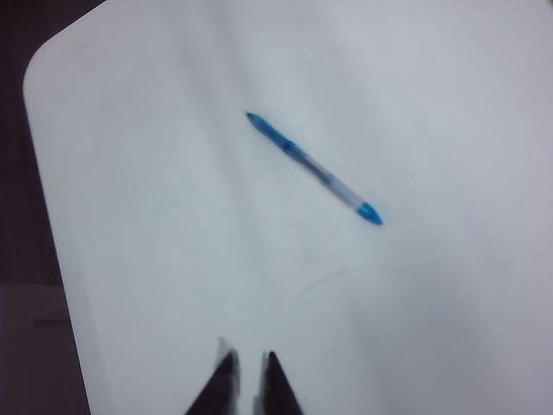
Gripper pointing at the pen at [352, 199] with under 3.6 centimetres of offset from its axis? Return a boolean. False
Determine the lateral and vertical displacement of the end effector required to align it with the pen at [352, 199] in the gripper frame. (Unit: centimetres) 5.6 right, 6.3 down
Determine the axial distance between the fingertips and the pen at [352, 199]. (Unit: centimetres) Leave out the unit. 18.5
